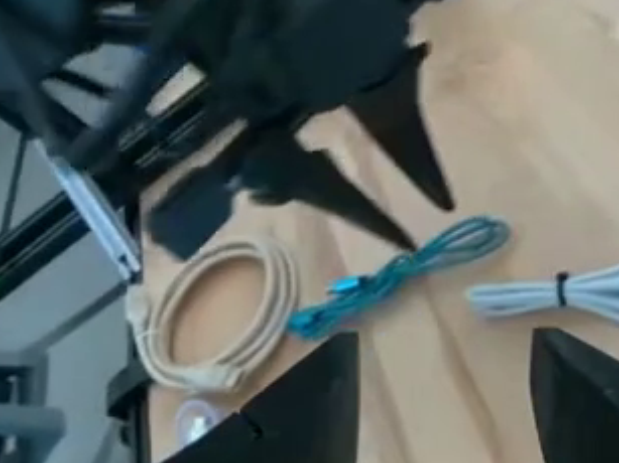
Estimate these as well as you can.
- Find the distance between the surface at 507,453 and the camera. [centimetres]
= 31.2
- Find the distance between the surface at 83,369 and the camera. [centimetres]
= 215.3
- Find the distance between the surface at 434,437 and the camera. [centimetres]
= 34.1
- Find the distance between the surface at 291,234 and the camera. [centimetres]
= 50.6
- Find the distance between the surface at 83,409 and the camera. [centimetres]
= 202.1
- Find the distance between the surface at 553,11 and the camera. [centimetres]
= 46.6
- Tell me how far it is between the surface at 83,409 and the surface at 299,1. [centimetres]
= 202.0
